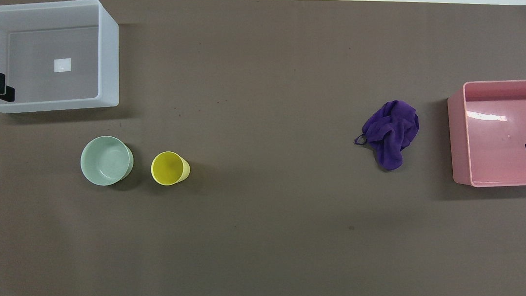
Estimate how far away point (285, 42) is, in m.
0.878
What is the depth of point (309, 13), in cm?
88.0
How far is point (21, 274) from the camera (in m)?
0.816
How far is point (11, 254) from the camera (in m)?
0.820
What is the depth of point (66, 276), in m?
0.811
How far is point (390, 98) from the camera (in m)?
0.860
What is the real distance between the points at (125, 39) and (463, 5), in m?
0.901
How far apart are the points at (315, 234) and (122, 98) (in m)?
0.605
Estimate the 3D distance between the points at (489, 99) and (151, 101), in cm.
87.1
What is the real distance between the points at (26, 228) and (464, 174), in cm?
108.2
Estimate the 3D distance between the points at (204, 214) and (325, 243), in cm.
31.5
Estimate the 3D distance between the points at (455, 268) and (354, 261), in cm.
25.1
